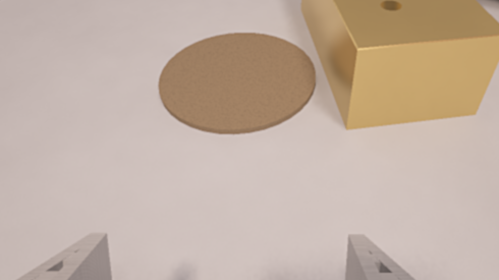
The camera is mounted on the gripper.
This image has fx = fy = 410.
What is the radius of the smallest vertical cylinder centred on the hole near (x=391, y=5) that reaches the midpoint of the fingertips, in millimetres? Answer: roughly 171 millimetres
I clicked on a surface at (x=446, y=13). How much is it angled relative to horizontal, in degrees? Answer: roughly 0°
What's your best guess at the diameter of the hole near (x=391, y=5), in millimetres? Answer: roughly 12 millimetres
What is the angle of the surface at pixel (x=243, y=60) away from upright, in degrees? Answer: roughly 90°
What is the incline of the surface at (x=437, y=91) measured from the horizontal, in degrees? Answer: roughly 90°
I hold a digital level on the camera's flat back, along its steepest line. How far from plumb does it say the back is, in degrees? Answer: roughly 46°
